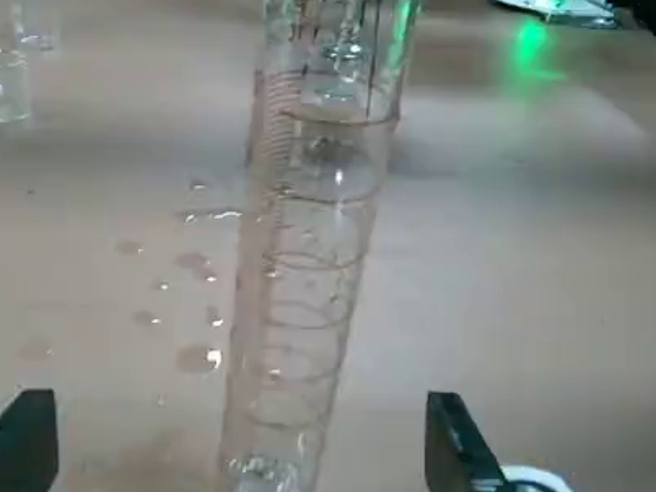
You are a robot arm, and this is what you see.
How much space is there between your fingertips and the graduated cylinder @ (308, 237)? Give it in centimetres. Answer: 4.7 centimeters
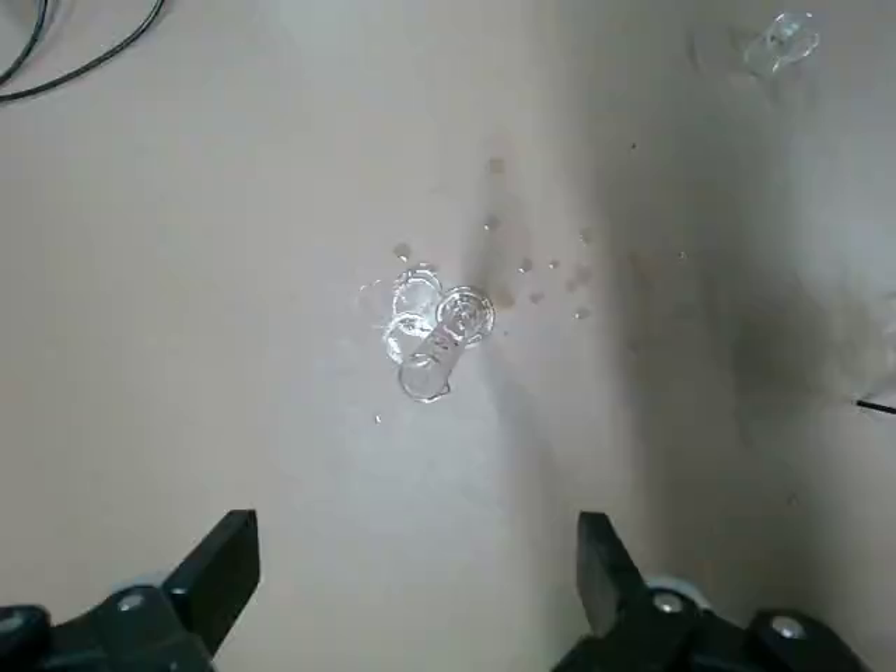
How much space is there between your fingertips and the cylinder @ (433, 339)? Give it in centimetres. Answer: 42.0 centimeters
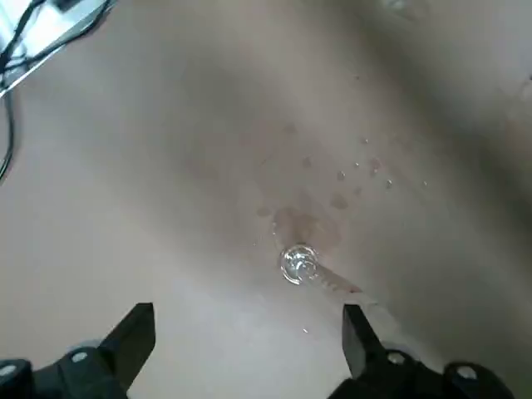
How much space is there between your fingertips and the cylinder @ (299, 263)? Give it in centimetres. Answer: 31.1 centimeters
